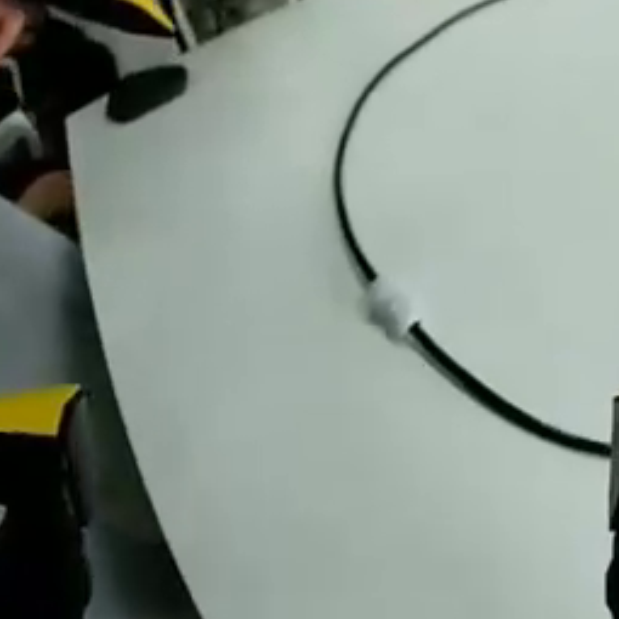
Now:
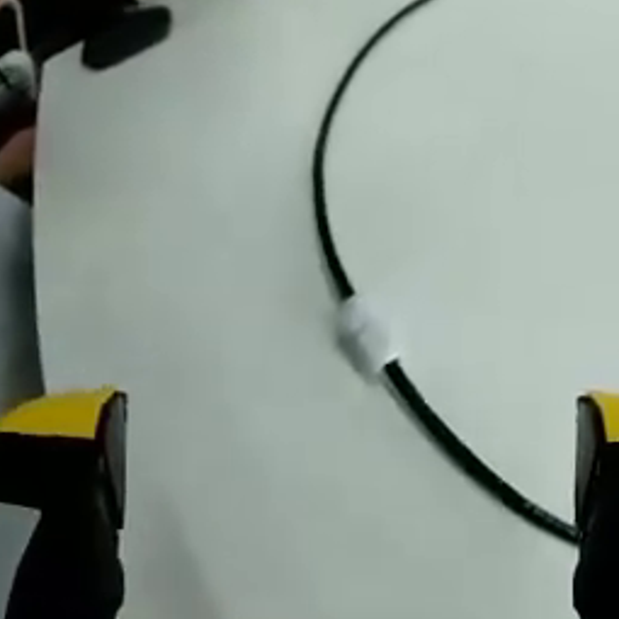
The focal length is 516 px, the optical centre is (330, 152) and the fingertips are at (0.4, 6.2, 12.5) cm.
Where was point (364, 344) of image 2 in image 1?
[394, 312]
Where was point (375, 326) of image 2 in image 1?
[400, 298]
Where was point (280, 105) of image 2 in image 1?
[294, 146]
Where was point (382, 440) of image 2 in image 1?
[412, 390]
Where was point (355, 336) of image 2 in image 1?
[386, 307]
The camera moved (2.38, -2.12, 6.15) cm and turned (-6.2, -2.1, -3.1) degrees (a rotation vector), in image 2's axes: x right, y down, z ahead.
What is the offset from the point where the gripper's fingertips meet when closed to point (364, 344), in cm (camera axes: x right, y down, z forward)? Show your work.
In image 1: (394, 312)
Lens distortion: small
Corrected for the turn = (394, 312) rotated by (6.2, 2.1, 3.1) degrees = (404, 257)
Disparity in y = 257 - 344 = -87 px
Pixels from centre = 257 - 152 = 105 px
Depth = (focal length * move down - pixels from centre * move ahead) / disparity = (516 * (-2.12) - 105 * 6.15) / (-87) = (-1093.92 - 645.75) / (-87) = -1739.67 / (-87) = 20.0 cm
Right of the camera ≈ 1.4 cm
Down from the camera ≈ 7.8 cm
From the fingertips = (right, down, depth) - fingertips = (1.4, 7.8, 20.0) - (0.4, 6.2, 12.5) = (1.0, 1.6, 7.5) cm
Is that point where the fingertips would close? no
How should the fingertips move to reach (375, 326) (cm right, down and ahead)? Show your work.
In image 1: (400, 298)
Lens distortion: small
Corrected for the turn = (400, 298) rotated by (6.2, 2.1, 3.1) degrees = (411, 244)
Disparity in y = 244 - 326 = -82 px
Pixels from centre = 244 - 152 = 92 px
Depth = (focal length * move down - pixels from centre * move ahead) / disparity = (516 * (-2.12) - 92 * 6.15) / (-82) = (-1093.92 - 565.8) / (-82) = -1659.72 / (-82) = 20.2 cm
Right of the camera ≈ 1.8 cm
Down from the camera ≈ 7.1 cm
From the fingertips = (right, down, depth) - fingertips = (1.8, 7.1, 20.2) - (0.4, 6.2, 12.5) = (1.4, 0.9, 7.7) cm
Is that point where the fingertips would close? no
